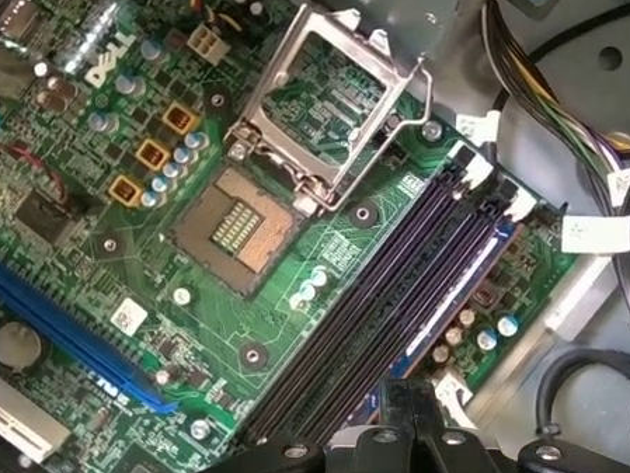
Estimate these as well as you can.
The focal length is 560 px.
Operator: What's the depth to the spot at pixel (265, 122)? Report lengths in centimetres. Number only.
Robot: 22.0
Operator: Camera-to-processor socket at (327, 94) range? Report lengths in centimetres. Number only.
Robot: 22.4
Operator: What's the distance from my viewpoint to the spot at pixel (333, 4)? Report lengths in centimetres. Number only.
Robot: 21.3
Operator: For this image, determine the depth of the spot at pixel (55, 181). Report lengths in centimetres. Number only.
Robot: 24.2
Operator: Work out which of the spot at pixel (393, 153) and the spot at pixel (72, 414) is closer to the camera.
Robot: spot at pixel (393, 153)
Operator: What's the as-the-crow-flies distance from the spot at pixel (333, 4) to the spot at pixel (265, 122)? Report lengths in centimetres. Number only.
Robot: 5.3
